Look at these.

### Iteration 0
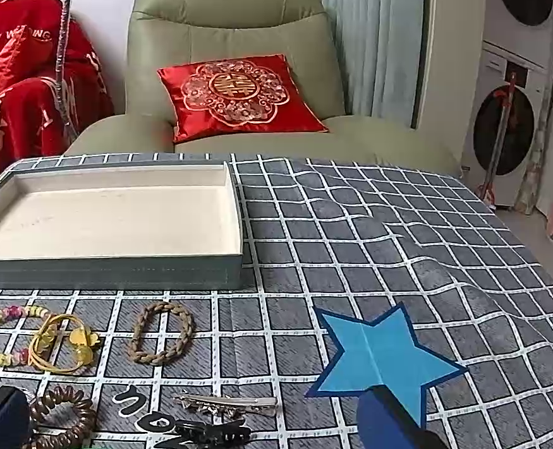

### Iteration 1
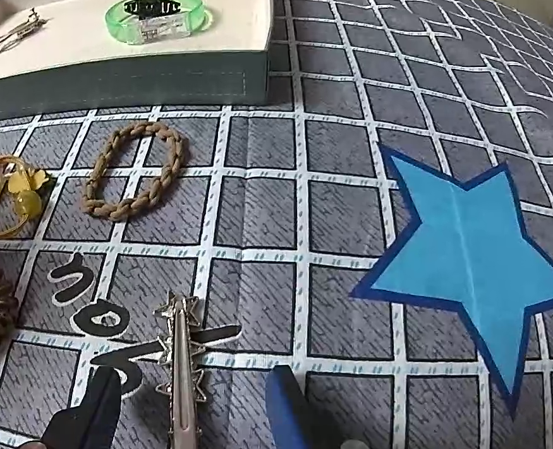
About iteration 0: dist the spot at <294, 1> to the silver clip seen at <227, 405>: 1468 millimetres
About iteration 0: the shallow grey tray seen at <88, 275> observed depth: 287 millimetres
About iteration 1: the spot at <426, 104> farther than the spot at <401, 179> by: 39 millimetres
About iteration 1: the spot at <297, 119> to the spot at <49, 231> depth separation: 48 millimetres
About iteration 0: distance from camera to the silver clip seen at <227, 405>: 219 millimetres
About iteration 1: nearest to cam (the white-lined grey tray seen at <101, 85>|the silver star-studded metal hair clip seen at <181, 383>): The silver star-studded metal hair clip
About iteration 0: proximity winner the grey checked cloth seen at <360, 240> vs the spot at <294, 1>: The grey checked cloth seen at <360, 240>
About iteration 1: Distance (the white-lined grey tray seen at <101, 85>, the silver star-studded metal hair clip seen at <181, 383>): 161 millimetres
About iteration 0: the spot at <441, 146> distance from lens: 1005 millimetres
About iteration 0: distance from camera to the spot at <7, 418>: 71 millimetres
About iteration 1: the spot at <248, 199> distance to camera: 170 millimetres
